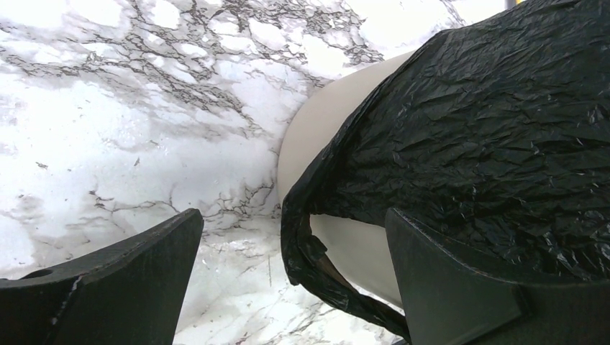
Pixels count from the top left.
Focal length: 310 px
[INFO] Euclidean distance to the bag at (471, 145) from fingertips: 0.082 meters
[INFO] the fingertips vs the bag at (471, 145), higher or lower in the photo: lower
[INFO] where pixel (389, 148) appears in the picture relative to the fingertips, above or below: above
